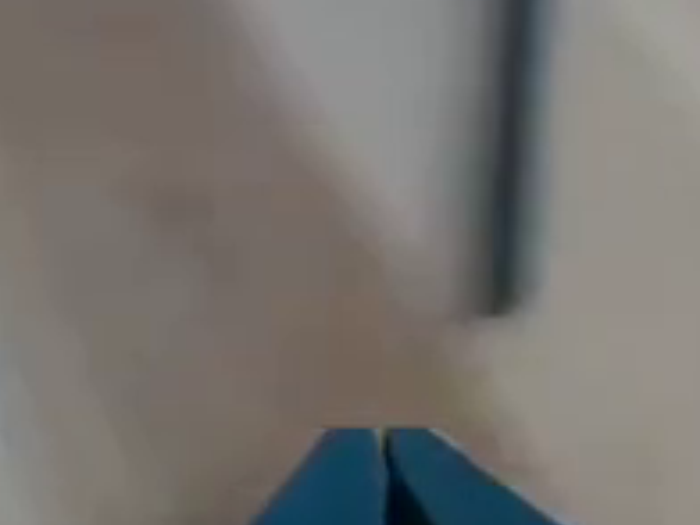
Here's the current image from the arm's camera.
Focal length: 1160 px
**Could you estimate how far point 376,87 is from the camera? Answer in centimetres.**
~13.7 cm

**What's the z-distance of point 530,105 from the camera? Answer in centimetres.**
~13.8 cm

**From where this photo was taken, how far away is point 530,166? Answer in centimetres.**
~13.4 cm

